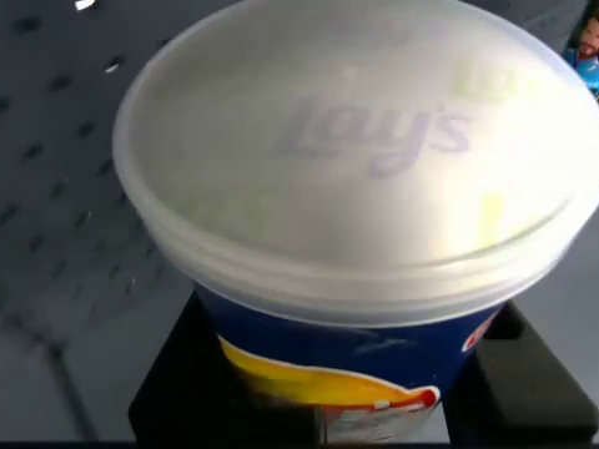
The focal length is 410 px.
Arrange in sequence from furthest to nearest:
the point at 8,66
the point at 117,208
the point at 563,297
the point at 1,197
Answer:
the point at 563,297 > the point at 117,208 > the point at 1,197 > the point at 8,66

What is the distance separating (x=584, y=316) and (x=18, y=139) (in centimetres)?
35.2

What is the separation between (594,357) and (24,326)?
364 millimetres

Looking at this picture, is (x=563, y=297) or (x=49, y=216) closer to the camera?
(x=49, y=216)

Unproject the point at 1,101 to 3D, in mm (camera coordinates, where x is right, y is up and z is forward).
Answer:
(-127, 53, 178)

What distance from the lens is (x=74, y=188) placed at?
0.221m

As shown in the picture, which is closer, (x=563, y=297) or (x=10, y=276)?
(x=10, y=276)

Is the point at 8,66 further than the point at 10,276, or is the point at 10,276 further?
the point at 10,276

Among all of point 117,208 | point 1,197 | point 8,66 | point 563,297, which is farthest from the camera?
point 563,297

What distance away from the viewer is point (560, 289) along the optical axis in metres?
0.289

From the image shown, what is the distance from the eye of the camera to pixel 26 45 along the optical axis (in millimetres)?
171

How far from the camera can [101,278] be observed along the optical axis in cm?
27.2

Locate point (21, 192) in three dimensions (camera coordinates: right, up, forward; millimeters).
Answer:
(-138, 16, 206)

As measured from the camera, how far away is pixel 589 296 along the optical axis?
28.5 cm

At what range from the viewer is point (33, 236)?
224mm

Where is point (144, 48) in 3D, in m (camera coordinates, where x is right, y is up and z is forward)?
(-0.075, 0.085, 0.200)

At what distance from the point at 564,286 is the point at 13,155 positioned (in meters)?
0.349

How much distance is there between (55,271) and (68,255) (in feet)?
0.043

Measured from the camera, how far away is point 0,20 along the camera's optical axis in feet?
0.531

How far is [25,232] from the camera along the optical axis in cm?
22.0

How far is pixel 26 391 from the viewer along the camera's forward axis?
0.261 m

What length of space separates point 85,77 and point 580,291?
1.105 ft

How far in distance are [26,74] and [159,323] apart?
6.84 inches
